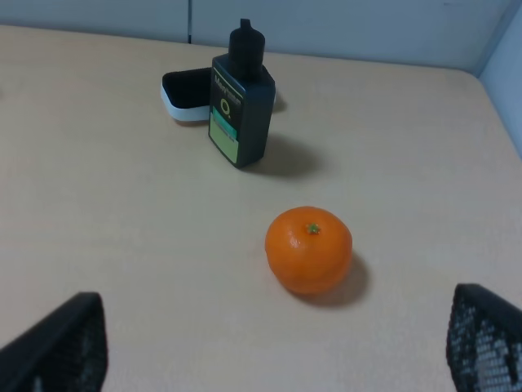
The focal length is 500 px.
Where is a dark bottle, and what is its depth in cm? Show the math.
Pixel: (243, 86)
Endpoints: (239, 167), (246, 20)
Apparent size = sqrt((246 - 239)^2 + (167 - 20)^2) = 147 px
Actual size ≈ 14.6 cm
Depth = focal length * actual size / apparent size = 500 * 14.6 / 147 = 49.7 cm
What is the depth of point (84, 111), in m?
0.55
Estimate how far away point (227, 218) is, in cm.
47.8
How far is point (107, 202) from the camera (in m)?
0.47
